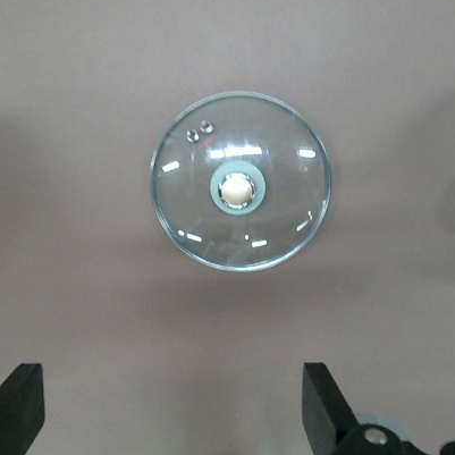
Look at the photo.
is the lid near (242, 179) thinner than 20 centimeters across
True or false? false
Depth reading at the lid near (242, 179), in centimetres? The camera is 54.3 centimeters from the lid near (242, 179).
